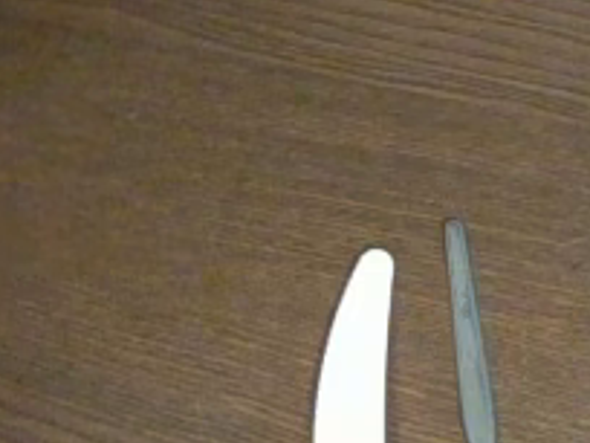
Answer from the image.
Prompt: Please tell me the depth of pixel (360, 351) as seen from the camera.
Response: 30.7 cm

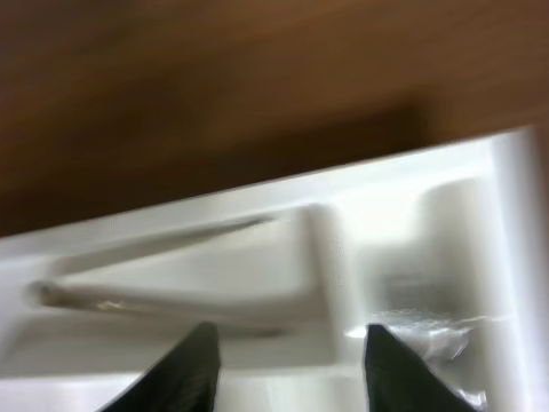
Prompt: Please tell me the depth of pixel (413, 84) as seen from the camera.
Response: 22.8 cm

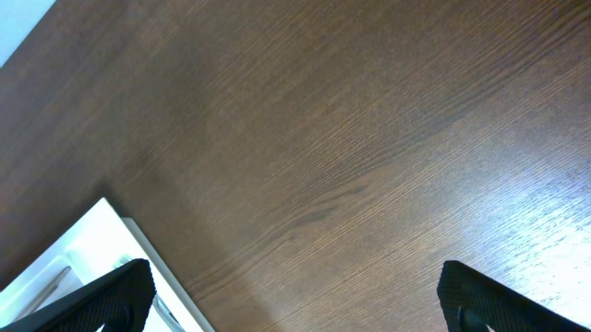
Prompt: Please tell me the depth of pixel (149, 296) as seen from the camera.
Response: 9.3 cm

